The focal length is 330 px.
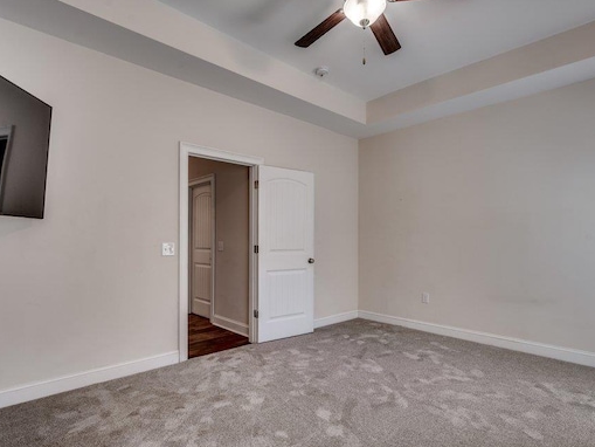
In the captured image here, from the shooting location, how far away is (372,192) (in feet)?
16.5

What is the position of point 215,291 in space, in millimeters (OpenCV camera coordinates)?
(-1187, 986, 4769)

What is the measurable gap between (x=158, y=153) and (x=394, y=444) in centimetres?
299

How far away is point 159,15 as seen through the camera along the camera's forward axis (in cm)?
266

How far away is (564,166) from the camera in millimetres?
3412

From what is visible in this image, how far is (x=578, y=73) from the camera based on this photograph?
3.16 meters

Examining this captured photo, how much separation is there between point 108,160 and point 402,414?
307 cm

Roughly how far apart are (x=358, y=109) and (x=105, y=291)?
362cm

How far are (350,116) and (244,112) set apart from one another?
1381mm

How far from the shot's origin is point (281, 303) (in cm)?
404

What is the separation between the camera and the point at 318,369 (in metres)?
3.06

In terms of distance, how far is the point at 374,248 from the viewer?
4.96 metres

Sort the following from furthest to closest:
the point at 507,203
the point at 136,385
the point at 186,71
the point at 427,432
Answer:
the point at 507,203, the point at 186,71, the point at 136,385, the point at 427,432

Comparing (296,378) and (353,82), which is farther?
(353,82)

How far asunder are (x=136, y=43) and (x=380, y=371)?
3509 mm

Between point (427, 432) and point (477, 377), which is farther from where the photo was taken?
point (477, 377)

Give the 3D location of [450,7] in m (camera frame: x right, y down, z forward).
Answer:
(1.25, -1.76, 2.73)

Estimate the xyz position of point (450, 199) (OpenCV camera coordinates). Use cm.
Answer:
(194, -31, 423)

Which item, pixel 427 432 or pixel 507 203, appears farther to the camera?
pixel 507 203

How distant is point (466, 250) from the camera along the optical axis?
407 centimetres

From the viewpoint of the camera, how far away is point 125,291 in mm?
2921

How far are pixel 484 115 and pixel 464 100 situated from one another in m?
0.40

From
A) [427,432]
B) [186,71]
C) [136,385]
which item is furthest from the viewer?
[186,71]
